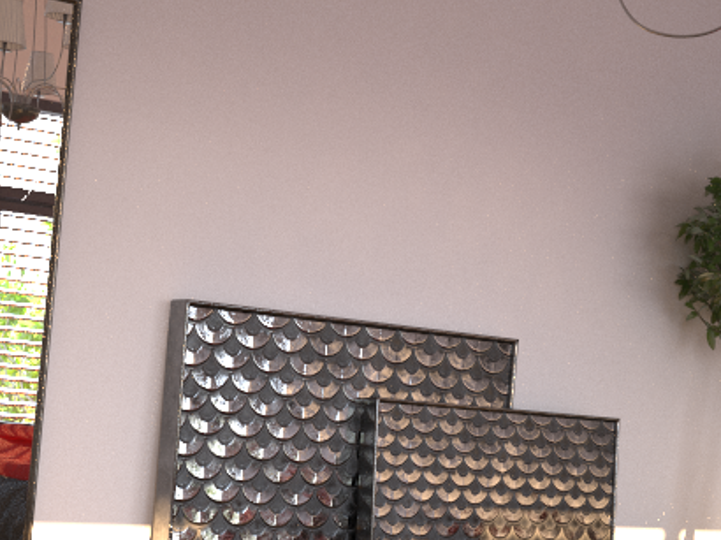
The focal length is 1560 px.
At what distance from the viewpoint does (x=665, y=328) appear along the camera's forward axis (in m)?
5.69

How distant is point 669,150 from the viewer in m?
5.65

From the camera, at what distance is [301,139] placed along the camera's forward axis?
4.79 metres

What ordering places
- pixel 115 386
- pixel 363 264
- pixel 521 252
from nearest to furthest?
pixel 115 386 < pixel 363 264 < pixel 521 252

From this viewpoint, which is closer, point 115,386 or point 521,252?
point 115,386

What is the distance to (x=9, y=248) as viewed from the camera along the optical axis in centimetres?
426

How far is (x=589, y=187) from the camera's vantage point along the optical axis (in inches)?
215

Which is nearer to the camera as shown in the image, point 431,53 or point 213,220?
point 213,220

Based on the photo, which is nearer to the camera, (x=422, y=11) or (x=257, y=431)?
(x=257, y=431)

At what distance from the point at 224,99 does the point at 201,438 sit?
3.25 feet

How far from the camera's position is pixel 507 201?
17.2 ft

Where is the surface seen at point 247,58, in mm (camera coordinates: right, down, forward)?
(-333, -608, 4679)

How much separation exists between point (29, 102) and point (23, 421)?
0.86m

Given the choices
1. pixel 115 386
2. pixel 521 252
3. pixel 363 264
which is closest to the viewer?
pixel 115 386

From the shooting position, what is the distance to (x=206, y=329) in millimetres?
4530

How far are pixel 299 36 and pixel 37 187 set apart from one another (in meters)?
0.96

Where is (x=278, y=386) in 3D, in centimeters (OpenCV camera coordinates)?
(-24, 35, 466)

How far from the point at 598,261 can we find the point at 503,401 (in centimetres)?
67

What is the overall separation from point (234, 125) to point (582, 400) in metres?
1.66

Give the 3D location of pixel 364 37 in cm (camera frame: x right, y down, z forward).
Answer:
(1, -70, 491)

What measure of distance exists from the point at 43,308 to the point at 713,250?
231cm

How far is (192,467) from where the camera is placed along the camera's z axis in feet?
14.7

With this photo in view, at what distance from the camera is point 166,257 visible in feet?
14.9
